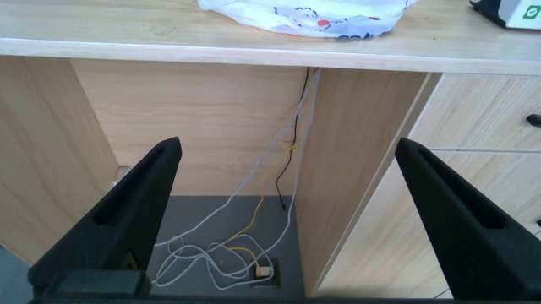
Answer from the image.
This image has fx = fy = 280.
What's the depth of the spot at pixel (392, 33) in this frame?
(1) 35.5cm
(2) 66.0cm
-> (1) 35.5cm
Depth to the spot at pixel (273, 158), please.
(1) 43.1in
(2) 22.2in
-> (1) 43.1in
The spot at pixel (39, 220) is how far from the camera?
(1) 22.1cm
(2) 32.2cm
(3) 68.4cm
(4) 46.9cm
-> (3) 68.4cm
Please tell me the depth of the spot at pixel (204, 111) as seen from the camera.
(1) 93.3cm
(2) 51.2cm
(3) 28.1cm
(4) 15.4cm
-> (1) 93.3cm
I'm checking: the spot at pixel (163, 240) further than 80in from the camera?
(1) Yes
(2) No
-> (2) No
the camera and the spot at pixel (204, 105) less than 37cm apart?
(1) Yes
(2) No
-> (2) No
